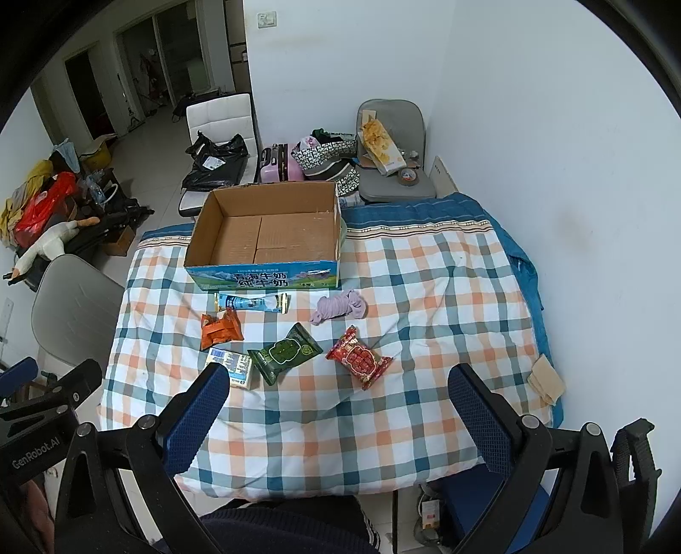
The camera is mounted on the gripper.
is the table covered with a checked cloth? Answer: yes, there's a checked cloth spread over the table.
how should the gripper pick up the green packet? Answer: gently, so the wrapper doesn't get crushed
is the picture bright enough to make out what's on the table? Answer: yes, the table area is well lit and the items on it are easy to see.
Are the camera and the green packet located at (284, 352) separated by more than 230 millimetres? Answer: yes
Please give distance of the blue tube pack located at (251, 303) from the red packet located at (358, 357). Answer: Just about 275 millimetres.
